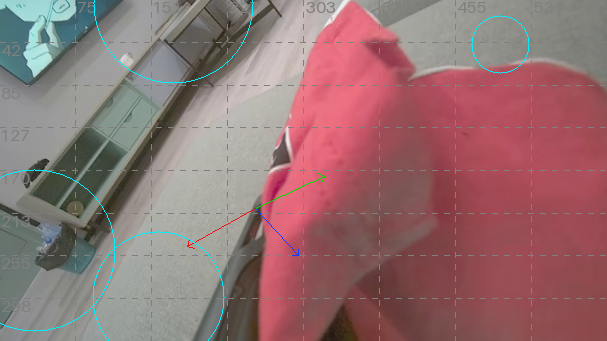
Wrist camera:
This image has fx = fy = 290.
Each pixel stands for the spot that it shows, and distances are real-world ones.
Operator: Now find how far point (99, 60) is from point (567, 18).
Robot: about 273 centimetres
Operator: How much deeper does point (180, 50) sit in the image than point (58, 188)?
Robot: about 74 centimetres
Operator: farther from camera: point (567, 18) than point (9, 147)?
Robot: no
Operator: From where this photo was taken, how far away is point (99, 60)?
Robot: about 213 centimetres
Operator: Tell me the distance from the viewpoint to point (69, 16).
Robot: about 196 centimetres
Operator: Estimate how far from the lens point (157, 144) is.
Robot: about 224 centimetres
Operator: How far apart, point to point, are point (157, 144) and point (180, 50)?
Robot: about 82 centimetres
